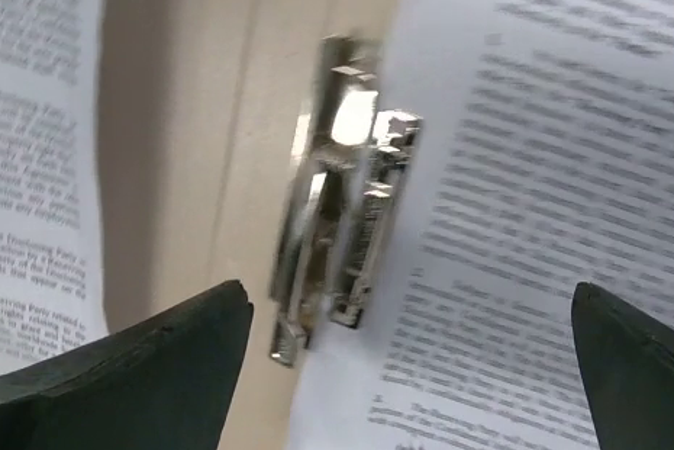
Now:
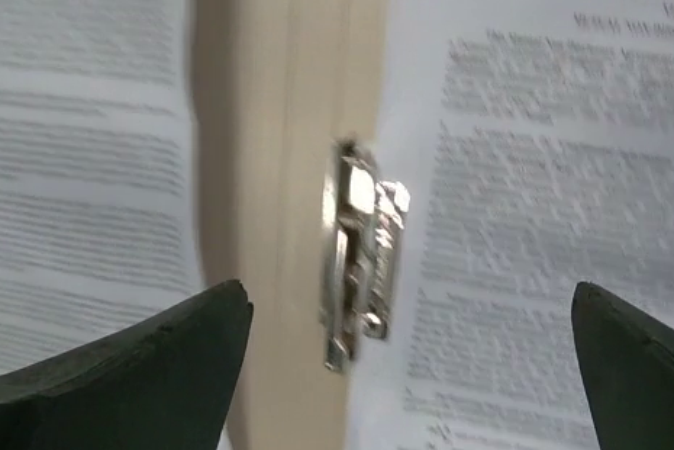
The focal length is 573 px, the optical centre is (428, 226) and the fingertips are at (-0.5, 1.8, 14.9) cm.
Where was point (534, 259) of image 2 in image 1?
[584, 249]
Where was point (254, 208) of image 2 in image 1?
[190, 126]
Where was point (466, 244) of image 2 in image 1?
[493, 216]
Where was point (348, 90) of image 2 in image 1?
out of view
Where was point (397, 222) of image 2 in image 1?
[401, 172]
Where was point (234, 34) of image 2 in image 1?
out of view
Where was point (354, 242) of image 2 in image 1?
[333, 191]
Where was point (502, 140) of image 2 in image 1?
[575, 75]
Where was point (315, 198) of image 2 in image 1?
[284, 120]
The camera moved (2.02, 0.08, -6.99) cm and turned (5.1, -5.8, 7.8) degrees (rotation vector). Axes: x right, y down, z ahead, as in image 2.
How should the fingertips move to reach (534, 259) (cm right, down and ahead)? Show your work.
In image 1: (584, 249)
Lens distortion: small
With the camera's turn undone = (584, 249) rotated by (-5.1, 5.8, -7.8) degrees = (655, 276)
Disparity in x = 655 − 534 = 121 px
Pixels from centre = 655 − 428 = 227 px
Depth = (focal length × move right − pixels from centre × move ahead) / disparity = (573 × 2.02 − 227 × (-6.99)) / 121 = (1157.46 − (-1586.73)) / 121 = 2744.19 / 121 = 22.7 cm
Right of the camera = (x − centre x) × depth / focal length = (534 − 428) × 22.7 / 573 = 4.2 cm
Down from the camera = (y − centre y) × depth / focal length = (259 − 226) × 22.7 / 573 = 1.3 cm
From the fingertips = (right, down, depth) − fingertips = (4.2, 1.3, 22.7) − (-0.5, 1.8, 14.9) = (4.7, -0.5, 7.8) cm
Would the fingertips close on that exact spot? no
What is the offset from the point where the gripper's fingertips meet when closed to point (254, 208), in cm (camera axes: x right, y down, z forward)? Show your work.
In image 1: (190, 126)
Lens distortion: small
With the camera's turn undone = (190, 126) rotated by (-5.1, 5.8, -7.8) degrees = (250, 208)
Disparity in x = 250 − 254 = -4 px, too small to triangulate
Depth ≈ 24.4 cm
Right of the camera = (x − centre x) × depth / focal length = (254 − 428) × 24.4 / 573 = -7.4 cm
Down from the camera = (y − centre y) × depth / focal length = (208 − 226) × 24.4 / 573 = -0.8 cm
From the fingertips = (right, down, depth) − fingertips = (-7.4, -0.8, 24.4) − (-0.5, 1.8, 14.9) = (-6.9, -2.6, 9.5) cm
Would the fingertips close on that exact spot? no
